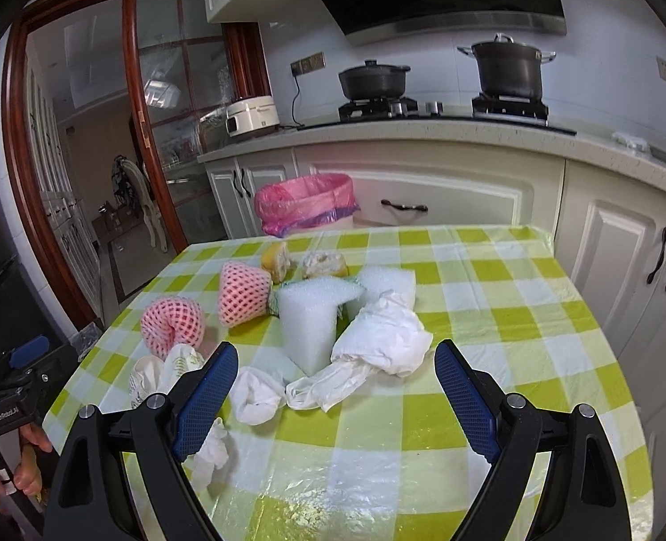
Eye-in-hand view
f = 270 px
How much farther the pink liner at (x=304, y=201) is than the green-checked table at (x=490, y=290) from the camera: 231 mm.
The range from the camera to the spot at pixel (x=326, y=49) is 1065 mm.
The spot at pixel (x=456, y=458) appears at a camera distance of 166 mm.
